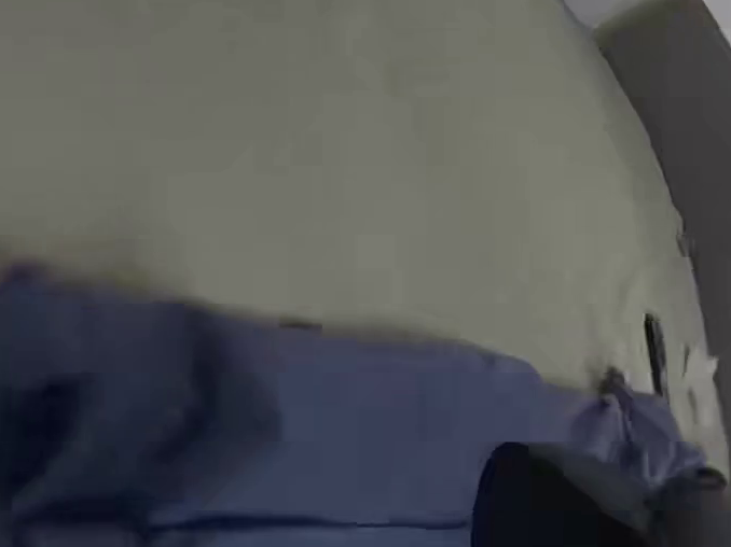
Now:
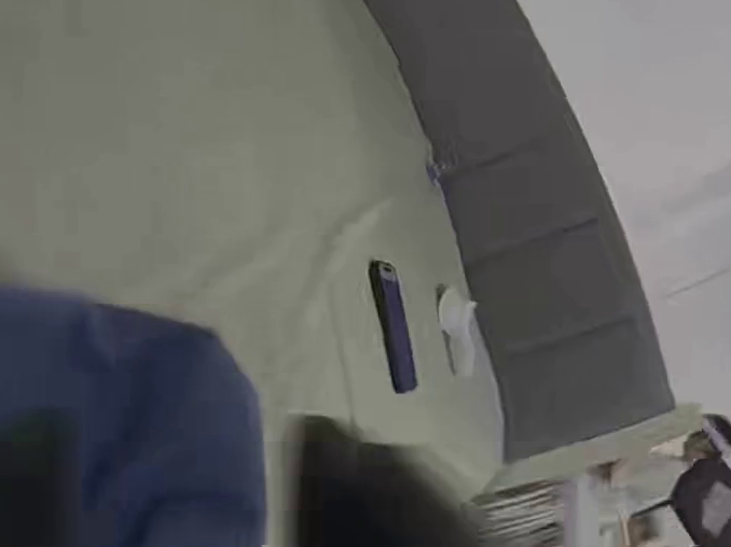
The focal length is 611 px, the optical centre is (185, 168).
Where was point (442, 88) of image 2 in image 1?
[689, 169]
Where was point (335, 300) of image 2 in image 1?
[624, 339]
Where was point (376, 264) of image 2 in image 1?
[649, 318]
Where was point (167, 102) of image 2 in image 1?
[532, 171]
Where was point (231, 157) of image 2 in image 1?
[566, 216]
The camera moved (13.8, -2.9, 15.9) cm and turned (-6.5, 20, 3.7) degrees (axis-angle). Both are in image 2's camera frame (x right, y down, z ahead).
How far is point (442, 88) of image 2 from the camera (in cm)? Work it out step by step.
Same point in image 1: (689, 169)
Lens distortion: too large to triangulate
Depth by eye ≈ 108.0 cm
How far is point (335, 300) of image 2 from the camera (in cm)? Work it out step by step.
Same point in image 1: (624, 339)
Lens distortion: too large to triangulate
Depth by eye ≈ 54.5 cm
